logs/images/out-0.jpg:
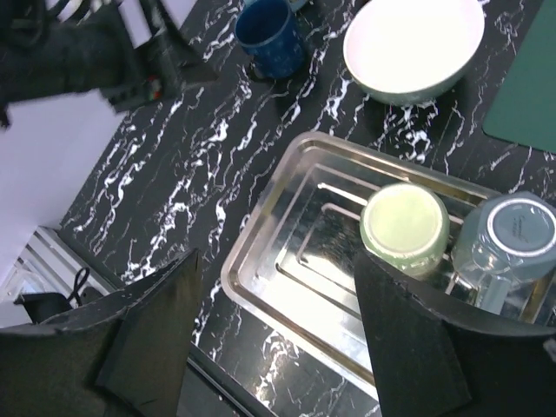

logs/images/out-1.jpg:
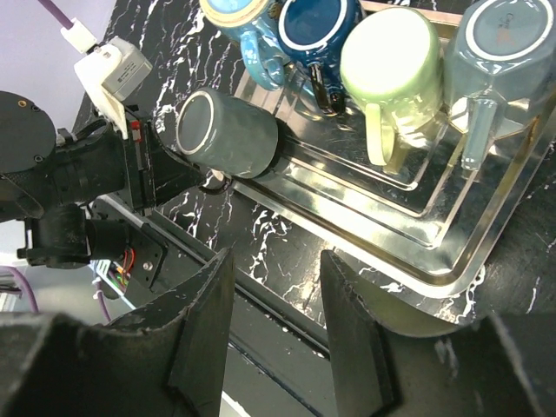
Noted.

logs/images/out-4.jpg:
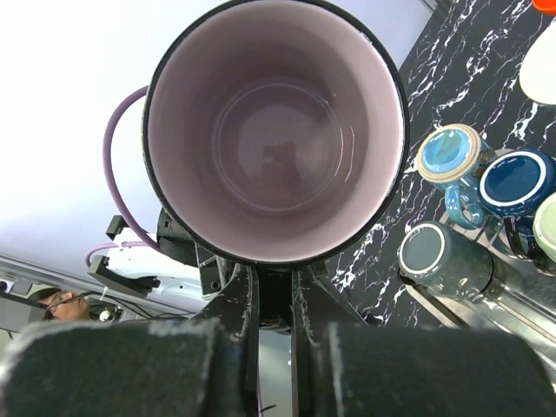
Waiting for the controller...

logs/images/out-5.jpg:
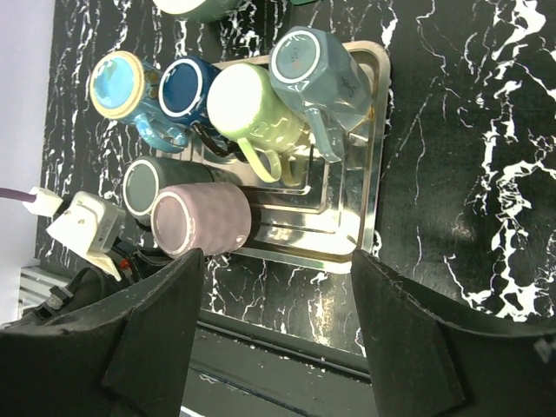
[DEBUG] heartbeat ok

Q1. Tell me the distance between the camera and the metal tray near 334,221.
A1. 39.2 cm.

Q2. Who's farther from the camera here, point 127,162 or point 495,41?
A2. Point 127,162.

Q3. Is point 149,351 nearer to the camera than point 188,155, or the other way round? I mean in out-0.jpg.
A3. Point 149,351.

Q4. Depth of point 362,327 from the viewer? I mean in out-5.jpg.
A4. 12.7 cm.

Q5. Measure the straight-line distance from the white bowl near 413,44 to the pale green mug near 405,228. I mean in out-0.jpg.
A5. 25.7 cm.

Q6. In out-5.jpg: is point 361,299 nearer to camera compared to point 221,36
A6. Yes.

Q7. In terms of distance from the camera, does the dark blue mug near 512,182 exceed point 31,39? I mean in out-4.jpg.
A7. No.

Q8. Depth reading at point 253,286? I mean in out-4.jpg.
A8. 10.0 cm.

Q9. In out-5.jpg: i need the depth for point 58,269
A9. 67.9 cm.

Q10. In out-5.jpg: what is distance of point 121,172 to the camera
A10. 58.9 cm.

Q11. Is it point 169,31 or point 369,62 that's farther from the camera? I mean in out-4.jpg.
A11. Point 169,31.

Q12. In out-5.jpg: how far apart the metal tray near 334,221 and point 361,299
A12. 26.7 cm.

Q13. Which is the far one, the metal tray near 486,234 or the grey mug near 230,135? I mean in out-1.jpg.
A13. The grey mug.

